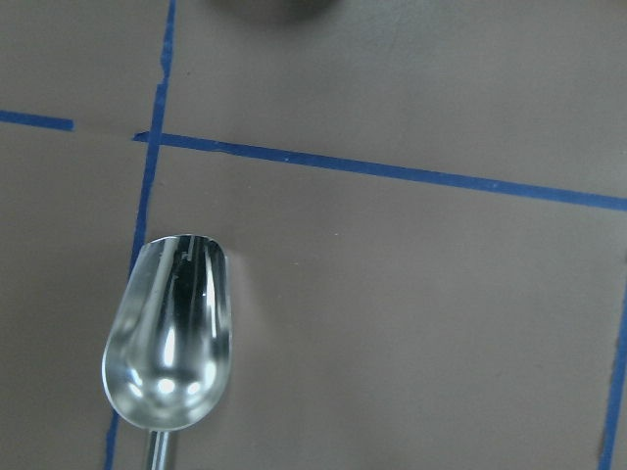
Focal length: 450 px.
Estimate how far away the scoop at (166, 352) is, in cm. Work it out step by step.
Real span ≈ 9.9 cm
Edges: (104, 352), (230, 352)
Apparent span = 230 - 104 = 126 px
Distance from the camera = focal length * real span / apparent span = 450 * 9.9 / 126 = 35.4 cm
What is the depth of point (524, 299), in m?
0.365
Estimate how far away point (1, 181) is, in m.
0.393
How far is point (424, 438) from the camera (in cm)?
37.1
